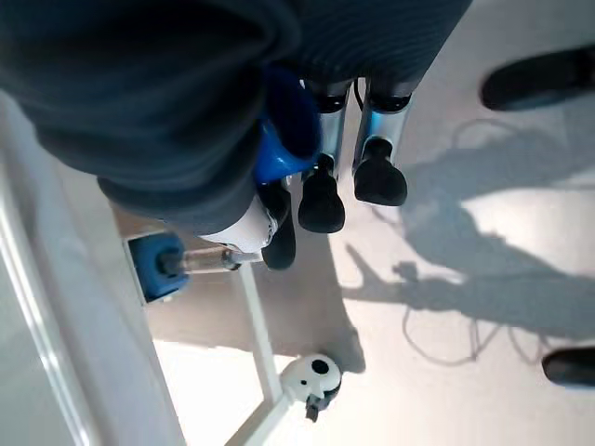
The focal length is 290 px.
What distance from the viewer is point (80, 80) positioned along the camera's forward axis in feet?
0.146

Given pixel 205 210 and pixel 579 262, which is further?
pixel 579 262

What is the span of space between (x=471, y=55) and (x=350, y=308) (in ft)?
1.674

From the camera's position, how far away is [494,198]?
0.485m

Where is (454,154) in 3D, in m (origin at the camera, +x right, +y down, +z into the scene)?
(0.291, -0.140, 0.501)

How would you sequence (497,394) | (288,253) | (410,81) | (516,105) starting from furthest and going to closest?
(497,394), (516,105), (288,253), (410,81)

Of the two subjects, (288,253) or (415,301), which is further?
(415,301)

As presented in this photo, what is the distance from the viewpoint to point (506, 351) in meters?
0.521

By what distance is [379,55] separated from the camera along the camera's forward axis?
0.089m

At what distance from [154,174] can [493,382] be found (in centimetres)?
69.2

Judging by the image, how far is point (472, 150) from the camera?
0.487 metres

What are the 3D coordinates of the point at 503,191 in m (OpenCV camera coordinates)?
(0.358, -0.073, 0.478)

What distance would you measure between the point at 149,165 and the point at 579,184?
596 millimetres

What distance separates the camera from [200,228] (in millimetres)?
90

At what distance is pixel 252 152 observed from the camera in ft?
0.260

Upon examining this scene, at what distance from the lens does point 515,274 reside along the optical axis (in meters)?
0.492

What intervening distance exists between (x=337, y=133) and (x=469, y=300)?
1.739ft

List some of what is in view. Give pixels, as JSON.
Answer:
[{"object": "white caster", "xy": [311, 376]}, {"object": "blue block", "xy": [153, 265]}, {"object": "blue handle", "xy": [286, 130]}]
